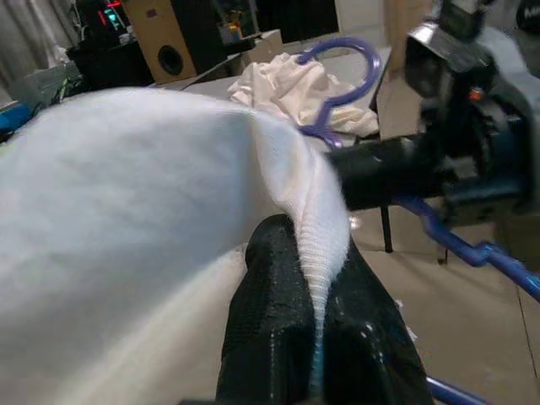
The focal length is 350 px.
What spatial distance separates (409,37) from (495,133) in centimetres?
6.8

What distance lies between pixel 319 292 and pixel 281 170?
33 millimetres

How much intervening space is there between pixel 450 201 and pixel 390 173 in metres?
0.03

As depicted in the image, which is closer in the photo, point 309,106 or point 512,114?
point 512,114

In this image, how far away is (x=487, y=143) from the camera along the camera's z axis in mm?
140

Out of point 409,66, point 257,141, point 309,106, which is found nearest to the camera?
point 257,141

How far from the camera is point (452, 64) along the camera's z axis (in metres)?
0.14

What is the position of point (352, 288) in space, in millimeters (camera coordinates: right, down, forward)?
(14, 16, 62)

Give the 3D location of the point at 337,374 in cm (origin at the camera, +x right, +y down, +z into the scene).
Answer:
(1.1, 3.0, 5.8)

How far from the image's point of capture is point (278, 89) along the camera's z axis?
0.67 metres

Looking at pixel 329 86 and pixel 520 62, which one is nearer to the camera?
pixel 520 62

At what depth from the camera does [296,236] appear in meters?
0.07

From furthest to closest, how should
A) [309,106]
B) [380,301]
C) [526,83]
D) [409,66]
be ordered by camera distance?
[309,106] → [409,66] → [526,83] → [380,301]

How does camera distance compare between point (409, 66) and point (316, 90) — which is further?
point (316, 90)

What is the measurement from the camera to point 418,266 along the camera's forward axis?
1.07 meters

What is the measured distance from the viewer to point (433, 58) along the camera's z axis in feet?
0.51

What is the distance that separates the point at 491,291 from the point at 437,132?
100.7 centimetres

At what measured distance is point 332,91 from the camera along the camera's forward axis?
26.43 inches

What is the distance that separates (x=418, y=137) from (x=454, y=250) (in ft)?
0.19

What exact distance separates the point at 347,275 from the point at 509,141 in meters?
0.12

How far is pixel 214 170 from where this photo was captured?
0.10 meters

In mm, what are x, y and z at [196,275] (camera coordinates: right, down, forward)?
(-23, 22, 102)

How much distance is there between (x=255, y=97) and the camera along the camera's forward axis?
68.2 centimetres
